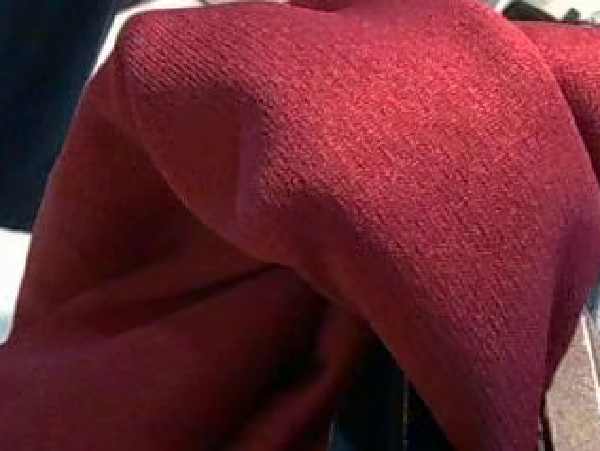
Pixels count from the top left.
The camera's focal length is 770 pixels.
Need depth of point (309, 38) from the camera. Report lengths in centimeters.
approx. 7.4 centimeters

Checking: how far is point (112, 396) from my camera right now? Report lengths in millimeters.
approx. 104 millimeters

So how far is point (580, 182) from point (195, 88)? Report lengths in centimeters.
approx. 3.8 centimeters

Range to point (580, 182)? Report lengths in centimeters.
approx. 6.8 centimeters

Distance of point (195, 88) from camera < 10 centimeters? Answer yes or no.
yes

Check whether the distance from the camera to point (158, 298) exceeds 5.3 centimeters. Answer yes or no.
yes

